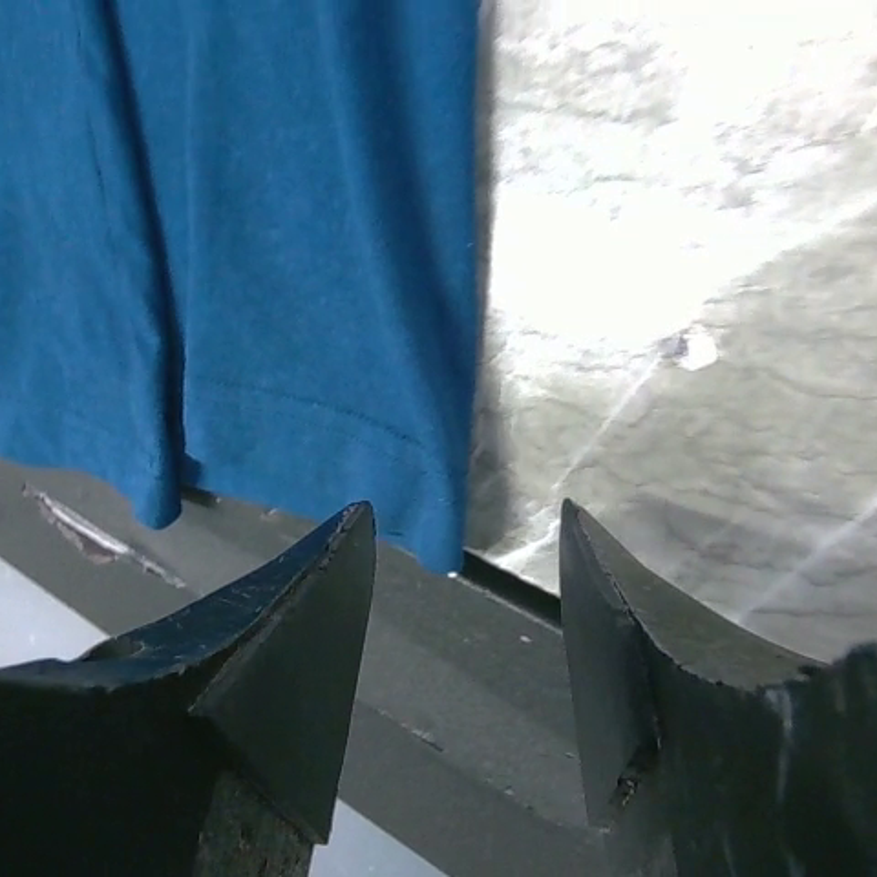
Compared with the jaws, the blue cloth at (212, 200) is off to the left.
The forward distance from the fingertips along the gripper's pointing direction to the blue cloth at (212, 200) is 9 cm.
